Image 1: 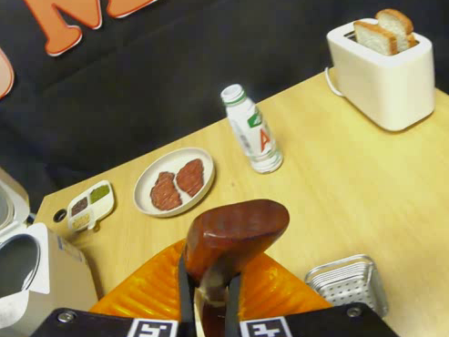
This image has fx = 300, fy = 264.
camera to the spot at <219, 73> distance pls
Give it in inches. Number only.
29.5

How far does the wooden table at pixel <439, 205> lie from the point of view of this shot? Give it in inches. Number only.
13.3

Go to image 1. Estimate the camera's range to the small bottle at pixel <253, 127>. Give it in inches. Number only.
18.9

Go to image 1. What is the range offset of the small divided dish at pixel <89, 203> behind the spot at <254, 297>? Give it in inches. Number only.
23.9

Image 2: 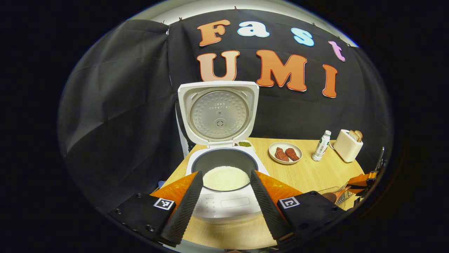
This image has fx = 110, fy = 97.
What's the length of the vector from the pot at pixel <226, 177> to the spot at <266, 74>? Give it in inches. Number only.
28.3

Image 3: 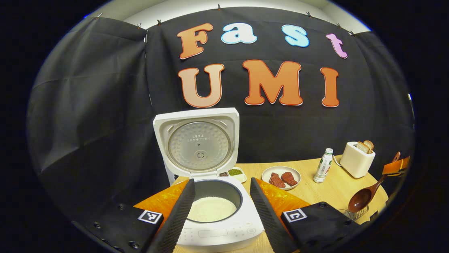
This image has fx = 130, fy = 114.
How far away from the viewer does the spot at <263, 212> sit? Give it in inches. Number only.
3.4

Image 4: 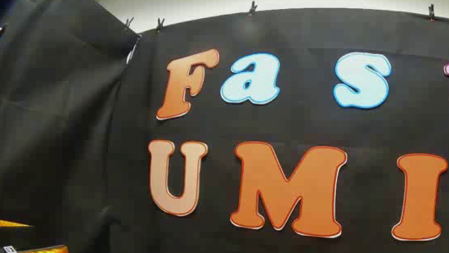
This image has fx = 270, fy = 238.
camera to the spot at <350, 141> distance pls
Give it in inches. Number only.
28.7

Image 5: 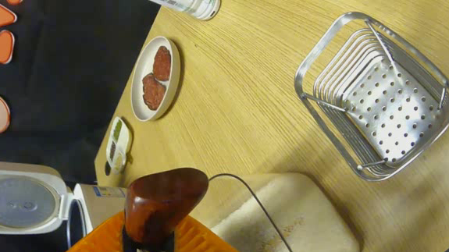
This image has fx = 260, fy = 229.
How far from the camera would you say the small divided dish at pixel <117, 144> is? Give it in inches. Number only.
26.4

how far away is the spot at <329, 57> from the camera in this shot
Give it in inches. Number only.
9.5

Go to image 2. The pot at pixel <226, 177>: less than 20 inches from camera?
Yes.

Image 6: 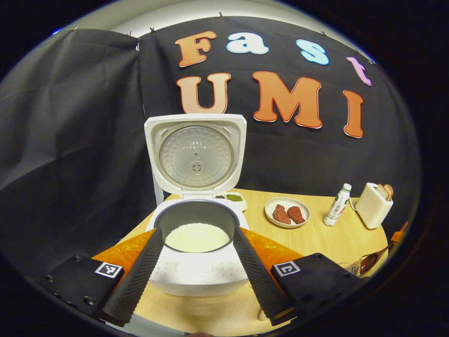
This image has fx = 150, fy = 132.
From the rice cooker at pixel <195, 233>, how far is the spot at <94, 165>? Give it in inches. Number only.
25.5

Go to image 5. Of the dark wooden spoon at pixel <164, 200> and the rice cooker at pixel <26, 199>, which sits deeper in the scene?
rice cooker

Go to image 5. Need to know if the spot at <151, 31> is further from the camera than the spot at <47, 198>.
Yes.

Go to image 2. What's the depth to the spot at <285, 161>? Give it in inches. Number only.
19.4

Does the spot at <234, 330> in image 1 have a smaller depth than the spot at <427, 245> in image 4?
Yes.

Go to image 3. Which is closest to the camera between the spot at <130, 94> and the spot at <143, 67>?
spot at <130, 94>

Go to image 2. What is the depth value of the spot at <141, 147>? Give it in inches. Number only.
25.5

